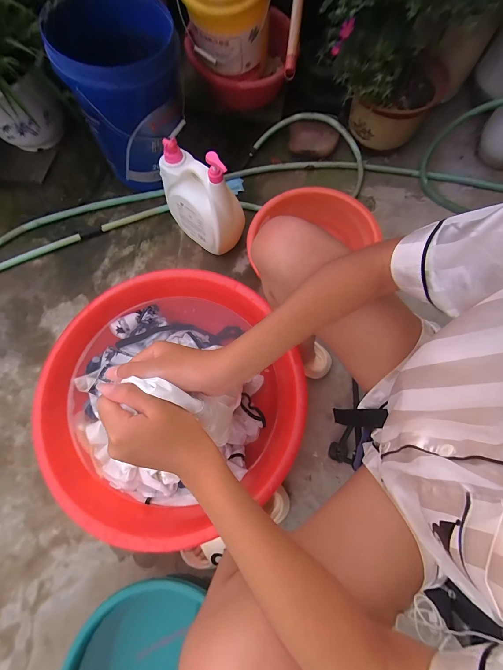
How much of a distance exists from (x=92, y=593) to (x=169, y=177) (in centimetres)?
102.9

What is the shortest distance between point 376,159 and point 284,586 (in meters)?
1.115

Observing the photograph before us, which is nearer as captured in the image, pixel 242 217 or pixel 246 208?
pixel 242 217

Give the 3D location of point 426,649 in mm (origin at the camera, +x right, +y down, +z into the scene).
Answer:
(136, 246, 212)

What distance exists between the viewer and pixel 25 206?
2.981 feet

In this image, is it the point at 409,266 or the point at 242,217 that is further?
the point at 242,217

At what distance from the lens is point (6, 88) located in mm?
736

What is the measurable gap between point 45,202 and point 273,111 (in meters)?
0.860

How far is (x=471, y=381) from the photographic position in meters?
0.249

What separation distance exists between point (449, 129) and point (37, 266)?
1.352 meters

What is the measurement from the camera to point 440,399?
28.2cm

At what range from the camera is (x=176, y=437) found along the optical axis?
241 millimetres

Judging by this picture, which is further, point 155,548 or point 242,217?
point 242,217

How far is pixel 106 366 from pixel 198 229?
18.21 inches

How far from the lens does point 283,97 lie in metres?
0.951

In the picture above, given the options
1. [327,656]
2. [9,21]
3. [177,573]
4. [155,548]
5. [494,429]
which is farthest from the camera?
[9,21]

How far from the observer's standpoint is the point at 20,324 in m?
0.835

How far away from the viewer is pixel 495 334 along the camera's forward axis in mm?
235

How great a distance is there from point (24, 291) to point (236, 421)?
784mm

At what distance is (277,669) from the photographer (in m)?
0.216

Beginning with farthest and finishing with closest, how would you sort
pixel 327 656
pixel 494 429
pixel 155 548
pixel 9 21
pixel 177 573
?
pixel 9 21 > pixel 177 573 > pixel 155 548 > pixel 494 429 > pixel 327 656

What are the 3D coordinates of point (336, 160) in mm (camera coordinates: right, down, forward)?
(294, -606, 944)

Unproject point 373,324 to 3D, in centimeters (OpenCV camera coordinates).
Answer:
(17.2, -1.5, 38.5)
